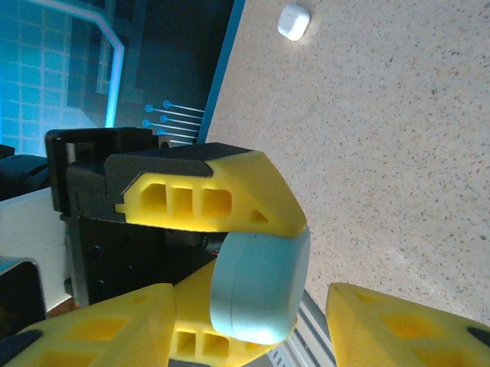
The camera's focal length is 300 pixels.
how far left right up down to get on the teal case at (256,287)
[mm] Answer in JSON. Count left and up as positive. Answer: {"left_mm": -2, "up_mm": 5}
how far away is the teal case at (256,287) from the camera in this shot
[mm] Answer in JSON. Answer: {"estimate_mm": 90}
